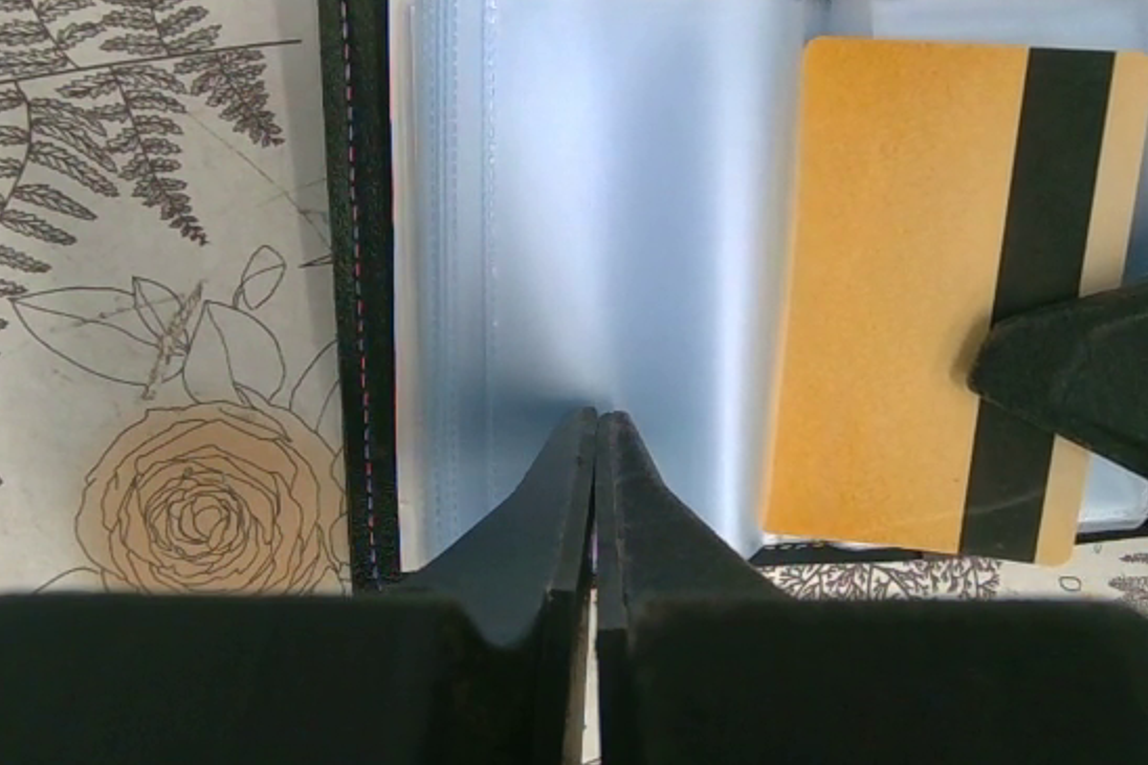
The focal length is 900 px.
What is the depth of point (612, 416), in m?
0.142
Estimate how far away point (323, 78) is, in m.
0.137
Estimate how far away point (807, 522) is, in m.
0.154
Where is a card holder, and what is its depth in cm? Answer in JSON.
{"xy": [621, 183], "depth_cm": 14.2}
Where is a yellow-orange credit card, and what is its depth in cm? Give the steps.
Location: (893, 288)
Edges: (931, 552), (979, 47)
Size in the image = √((979 - 931)² + (552 - 47)²) = 507 px
Real size ≈ 8.3 cm
Distance from the camera = focal length · real size / size in the image = 900 · 8.3 / 507 = 14.7 cm
